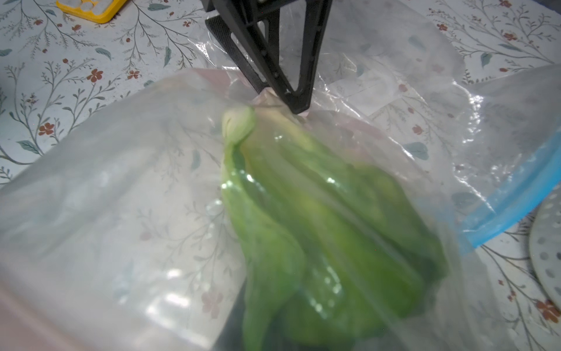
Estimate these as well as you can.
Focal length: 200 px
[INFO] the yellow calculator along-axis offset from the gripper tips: 26.7cm
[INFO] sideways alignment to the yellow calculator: 25.1cm to the left
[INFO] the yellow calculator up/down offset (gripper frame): 15.1cm up
